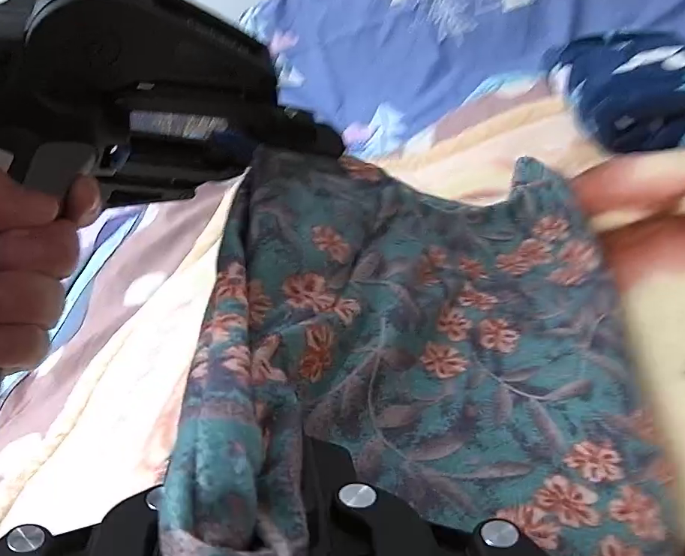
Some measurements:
The camera sees the point at column 21, row 314 at a depth of 0.103 metres.
Relative to the camera, the point at column 88, row 398 sits at a depth of 0.426 metres.
In this image, the depth of the point at column 617, row 36 is roughly 0.494 metres.
